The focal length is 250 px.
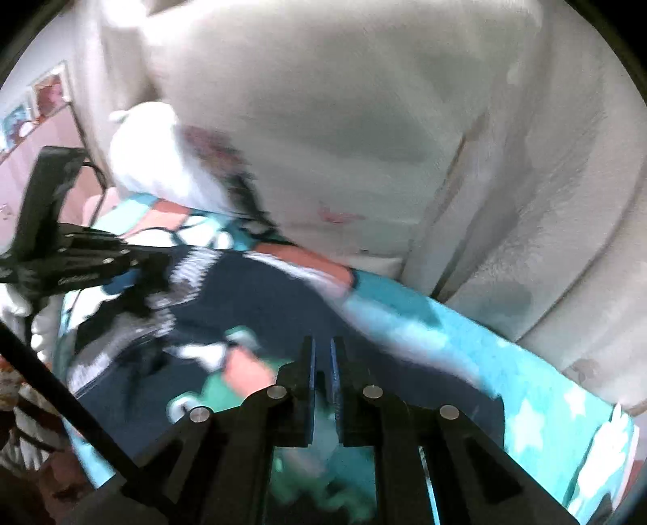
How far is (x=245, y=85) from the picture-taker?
10.4cm

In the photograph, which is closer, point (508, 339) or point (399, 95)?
point (399, 95)

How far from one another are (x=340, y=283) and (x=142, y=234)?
1.151 ft

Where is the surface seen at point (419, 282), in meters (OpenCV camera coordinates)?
(0.110, 0.006, 0.262)

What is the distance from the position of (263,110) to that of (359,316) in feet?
0.629

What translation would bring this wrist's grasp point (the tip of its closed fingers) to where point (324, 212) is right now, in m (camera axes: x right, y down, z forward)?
(0.003, -0.088, 0.064)

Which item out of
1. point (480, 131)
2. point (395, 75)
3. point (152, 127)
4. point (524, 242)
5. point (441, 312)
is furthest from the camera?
point (152, 127)

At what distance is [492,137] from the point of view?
0.113 metres

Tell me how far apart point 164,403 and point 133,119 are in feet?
1.529

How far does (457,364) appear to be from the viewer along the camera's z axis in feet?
0.644

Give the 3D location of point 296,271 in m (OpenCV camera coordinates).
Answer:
(-0.026, -0.006, 0.269)

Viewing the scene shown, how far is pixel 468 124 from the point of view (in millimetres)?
116

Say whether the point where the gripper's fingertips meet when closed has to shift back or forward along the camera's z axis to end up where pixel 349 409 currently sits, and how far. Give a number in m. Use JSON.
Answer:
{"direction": "back", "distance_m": 0.056}

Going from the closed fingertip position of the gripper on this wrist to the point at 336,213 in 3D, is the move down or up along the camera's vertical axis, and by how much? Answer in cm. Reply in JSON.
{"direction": "up", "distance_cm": 8.6}

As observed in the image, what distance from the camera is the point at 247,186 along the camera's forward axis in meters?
0.202

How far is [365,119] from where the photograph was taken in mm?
105

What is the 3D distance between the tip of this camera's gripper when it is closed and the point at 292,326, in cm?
10.4

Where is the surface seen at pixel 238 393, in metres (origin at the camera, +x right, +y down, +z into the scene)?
(-0.069, 0.099, 0.187)

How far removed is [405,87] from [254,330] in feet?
0.729

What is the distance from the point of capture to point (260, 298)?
9.77 inches

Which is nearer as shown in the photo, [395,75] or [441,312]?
[395,75]

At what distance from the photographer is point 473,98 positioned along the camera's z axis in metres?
0.099

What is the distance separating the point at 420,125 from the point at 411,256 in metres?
0.149

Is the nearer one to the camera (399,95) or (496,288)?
(399,95)

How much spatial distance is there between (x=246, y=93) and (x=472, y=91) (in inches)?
5.29

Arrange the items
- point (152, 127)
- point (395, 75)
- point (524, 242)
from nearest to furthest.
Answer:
1. point (395, 75)
2. point (524, 242)
3. point (152, 127)

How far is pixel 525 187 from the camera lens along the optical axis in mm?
118
